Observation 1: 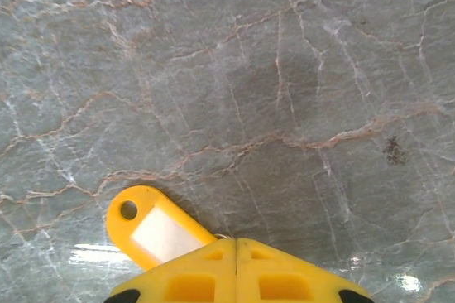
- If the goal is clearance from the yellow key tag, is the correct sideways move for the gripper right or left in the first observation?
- right
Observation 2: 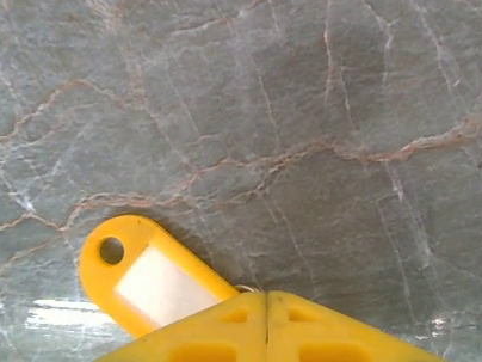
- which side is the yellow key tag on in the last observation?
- left
